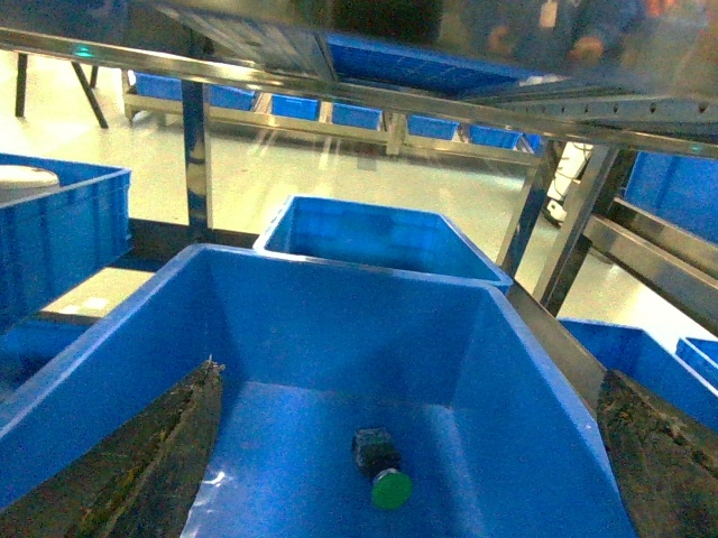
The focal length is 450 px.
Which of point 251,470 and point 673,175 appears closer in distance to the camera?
point 251,470

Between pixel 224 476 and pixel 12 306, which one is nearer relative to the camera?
pixel 224 476

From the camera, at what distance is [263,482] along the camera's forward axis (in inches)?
16.89

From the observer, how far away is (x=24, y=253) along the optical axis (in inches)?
23.32

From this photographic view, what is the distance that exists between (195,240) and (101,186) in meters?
0.201

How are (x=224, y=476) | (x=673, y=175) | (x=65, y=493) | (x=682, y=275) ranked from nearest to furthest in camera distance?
(x=65, y=493) < (x=224, y=476) < (x=682, y=275) < (x=673, y=175)

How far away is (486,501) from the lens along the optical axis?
16.54 inches

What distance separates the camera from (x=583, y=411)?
0.318 metres

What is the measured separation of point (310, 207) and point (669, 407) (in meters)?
0.872

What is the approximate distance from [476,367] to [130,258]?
0.747m

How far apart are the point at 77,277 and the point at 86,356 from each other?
54.2 cm

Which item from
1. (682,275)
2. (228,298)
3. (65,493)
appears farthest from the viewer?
(682,275)

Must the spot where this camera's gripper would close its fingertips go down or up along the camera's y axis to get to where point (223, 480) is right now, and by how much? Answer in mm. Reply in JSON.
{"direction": "down", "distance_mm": 170}

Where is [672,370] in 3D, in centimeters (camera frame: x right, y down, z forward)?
(79.3, 23.9, 114.8)

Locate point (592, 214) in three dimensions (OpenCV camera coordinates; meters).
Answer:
(0.443, -0.125, 0.869)

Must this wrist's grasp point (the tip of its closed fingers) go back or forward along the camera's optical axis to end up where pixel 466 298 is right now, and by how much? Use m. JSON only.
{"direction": "forward", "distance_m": 0.424}

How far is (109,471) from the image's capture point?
0.217ft

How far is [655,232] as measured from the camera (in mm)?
741

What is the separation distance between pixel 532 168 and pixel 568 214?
12.4 cm

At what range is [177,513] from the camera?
0.082 metres

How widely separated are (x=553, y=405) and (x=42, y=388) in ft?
1.105

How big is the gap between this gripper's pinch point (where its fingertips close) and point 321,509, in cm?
36.5

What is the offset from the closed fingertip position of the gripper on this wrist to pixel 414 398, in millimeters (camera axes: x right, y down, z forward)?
(52, 131, 469)

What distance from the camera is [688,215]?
0.802m

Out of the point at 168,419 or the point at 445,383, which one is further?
the point at 445,383

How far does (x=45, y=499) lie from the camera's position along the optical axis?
2.44 inches

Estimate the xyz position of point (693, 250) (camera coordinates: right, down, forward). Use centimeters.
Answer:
(49.2, -4.2, 66.6)
